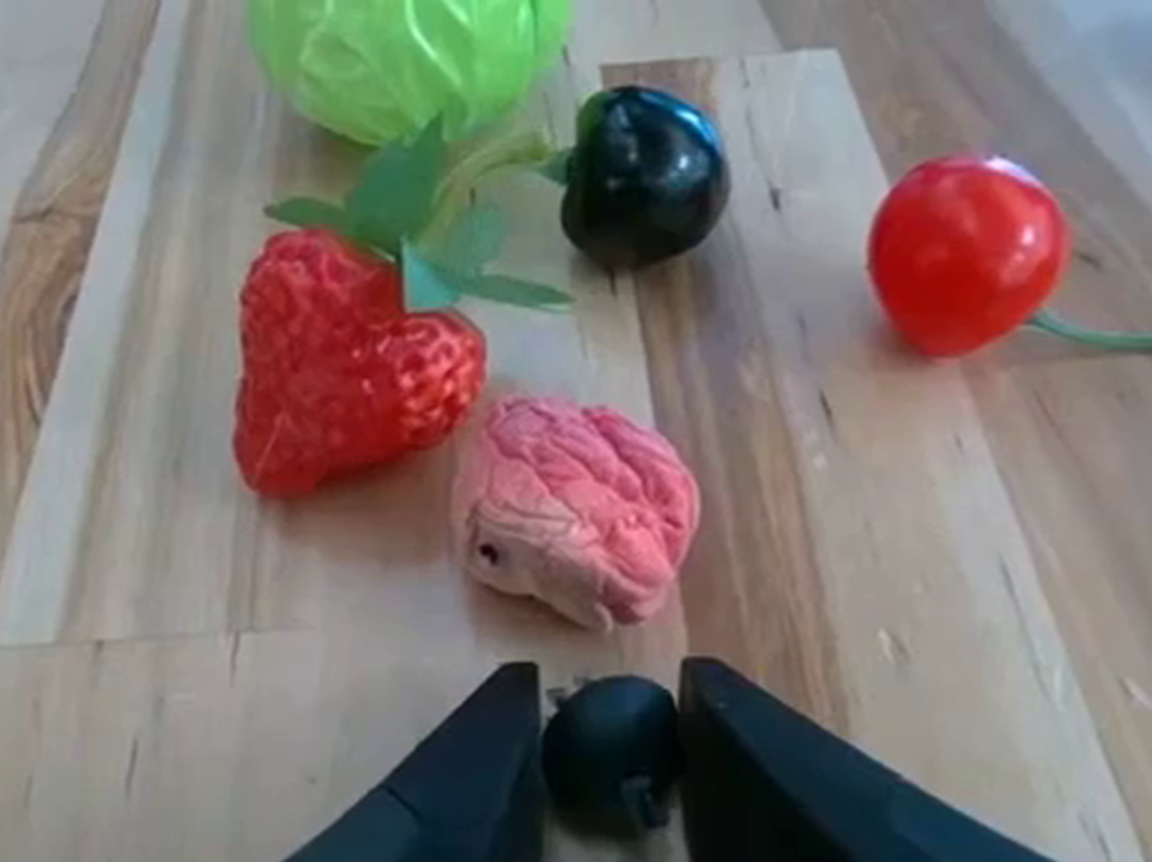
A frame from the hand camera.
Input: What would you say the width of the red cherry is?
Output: 2.5 centimeters
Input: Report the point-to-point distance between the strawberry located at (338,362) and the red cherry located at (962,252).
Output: 8.0 centimeters
